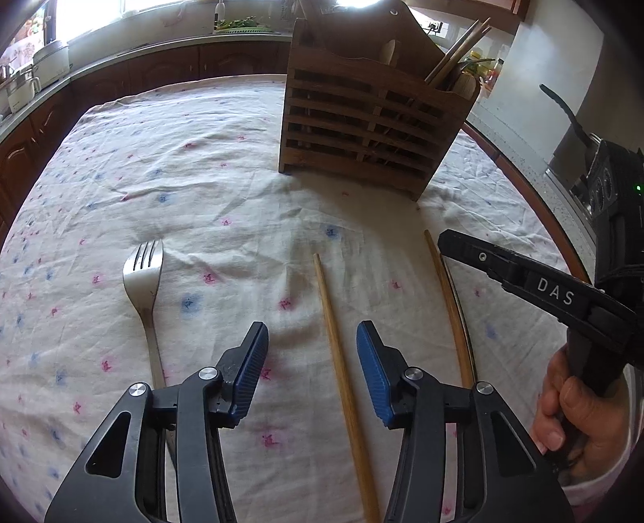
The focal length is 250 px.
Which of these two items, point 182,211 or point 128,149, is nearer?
point 182,211

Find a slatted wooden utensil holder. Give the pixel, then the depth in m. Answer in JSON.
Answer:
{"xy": [374, 120], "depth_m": 0.166}

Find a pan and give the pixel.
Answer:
[575,122]

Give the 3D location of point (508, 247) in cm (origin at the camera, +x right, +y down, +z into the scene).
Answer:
(23.3, -2.0, 22.4)

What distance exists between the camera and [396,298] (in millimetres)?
159

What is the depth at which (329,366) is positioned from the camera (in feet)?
0.420

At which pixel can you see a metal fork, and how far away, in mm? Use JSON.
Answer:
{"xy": [143, 281], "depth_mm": 121}

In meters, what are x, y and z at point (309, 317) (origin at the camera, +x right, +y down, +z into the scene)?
(0.000, 0.031, 0.142)

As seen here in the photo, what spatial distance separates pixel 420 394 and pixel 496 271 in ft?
0.299

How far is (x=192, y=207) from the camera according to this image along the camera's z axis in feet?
0.563

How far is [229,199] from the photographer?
18.3cm

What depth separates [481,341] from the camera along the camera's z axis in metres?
0.151

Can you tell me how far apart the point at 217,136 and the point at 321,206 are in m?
0.149

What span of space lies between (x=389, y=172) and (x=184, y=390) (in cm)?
21.9

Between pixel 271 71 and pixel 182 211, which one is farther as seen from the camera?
pixel 271 71

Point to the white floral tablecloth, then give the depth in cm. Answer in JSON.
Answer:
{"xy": [160, 181], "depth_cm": 18.2}

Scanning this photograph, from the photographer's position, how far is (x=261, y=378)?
11.9 cm

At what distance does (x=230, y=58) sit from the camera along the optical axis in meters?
0.778

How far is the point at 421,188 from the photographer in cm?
21.7

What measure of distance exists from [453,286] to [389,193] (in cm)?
10.6
